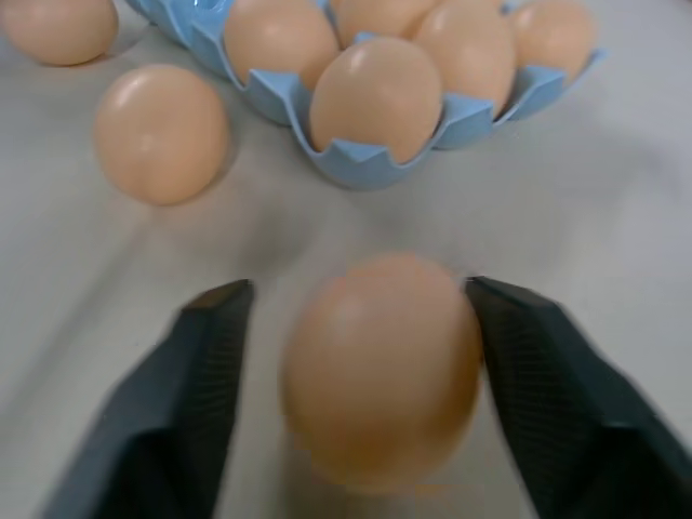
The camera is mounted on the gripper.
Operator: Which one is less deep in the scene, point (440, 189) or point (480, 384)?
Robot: point (480, 384)
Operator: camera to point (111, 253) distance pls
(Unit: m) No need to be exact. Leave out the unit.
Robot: 0.13
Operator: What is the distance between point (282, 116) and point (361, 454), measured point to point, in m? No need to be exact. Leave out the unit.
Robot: 0.11
